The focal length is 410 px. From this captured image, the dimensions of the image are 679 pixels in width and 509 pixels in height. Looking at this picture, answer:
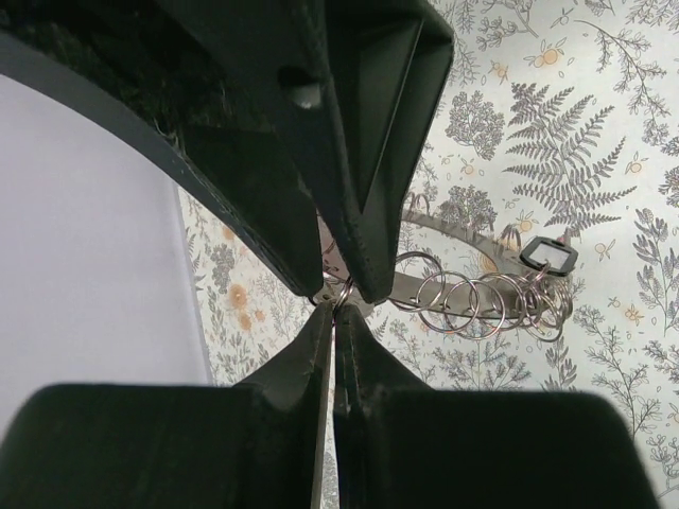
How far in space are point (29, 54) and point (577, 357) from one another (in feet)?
1.460

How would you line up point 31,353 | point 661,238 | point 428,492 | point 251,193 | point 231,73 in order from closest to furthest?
point 428,492, point 231,73, point 251,193, point 661,238, point 31,353

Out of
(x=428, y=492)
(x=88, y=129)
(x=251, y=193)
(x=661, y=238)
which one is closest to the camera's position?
(x=428, y=492)

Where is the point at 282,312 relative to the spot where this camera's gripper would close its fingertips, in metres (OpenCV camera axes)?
(-0.084, 0.058, 0.460)

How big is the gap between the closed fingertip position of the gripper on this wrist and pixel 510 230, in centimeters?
31.9

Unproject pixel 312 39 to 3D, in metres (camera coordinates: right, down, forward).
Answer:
(-0.004, -0.033, 0.062)

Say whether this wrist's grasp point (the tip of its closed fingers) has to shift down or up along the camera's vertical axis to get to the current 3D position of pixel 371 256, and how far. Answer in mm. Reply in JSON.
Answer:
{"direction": "up", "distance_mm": 20}

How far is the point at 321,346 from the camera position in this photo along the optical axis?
0.326 ft

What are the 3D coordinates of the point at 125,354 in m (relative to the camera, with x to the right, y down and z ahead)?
(-0.343, 0.150, 0.649)

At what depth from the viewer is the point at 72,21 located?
7.2 centimetres

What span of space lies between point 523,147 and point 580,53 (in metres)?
0.090

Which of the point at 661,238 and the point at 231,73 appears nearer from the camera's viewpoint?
the point at 231,73

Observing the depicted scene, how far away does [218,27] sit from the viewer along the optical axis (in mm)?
61

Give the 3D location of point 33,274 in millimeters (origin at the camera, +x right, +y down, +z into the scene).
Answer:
(-424, 19, 560)

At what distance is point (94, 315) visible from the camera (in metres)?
0.619

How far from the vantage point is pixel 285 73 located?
0.223 feet

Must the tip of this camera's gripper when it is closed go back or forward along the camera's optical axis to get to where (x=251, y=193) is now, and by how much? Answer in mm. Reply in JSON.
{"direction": "back", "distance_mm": 36}

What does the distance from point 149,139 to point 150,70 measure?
16 mm

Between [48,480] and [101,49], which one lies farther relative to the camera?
[101,49]

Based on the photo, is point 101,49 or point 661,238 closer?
point 101,49

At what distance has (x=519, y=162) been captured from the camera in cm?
40.0

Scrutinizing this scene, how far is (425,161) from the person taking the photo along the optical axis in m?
0.454

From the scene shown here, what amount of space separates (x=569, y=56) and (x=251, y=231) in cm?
38.0

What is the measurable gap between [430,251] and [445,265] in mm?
23

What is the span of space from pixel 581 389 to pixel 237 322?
1.608ft

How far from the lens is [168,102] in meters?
0.089

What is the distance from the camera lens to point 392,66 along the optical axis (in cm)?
10.0
